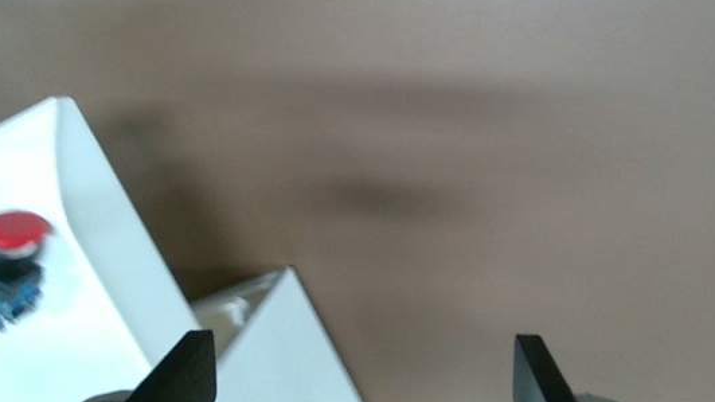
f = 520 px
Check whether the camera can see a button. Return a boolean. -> True
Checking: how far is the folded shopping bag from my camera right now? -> I don't see the folded shopping bag anywhere in the frame.
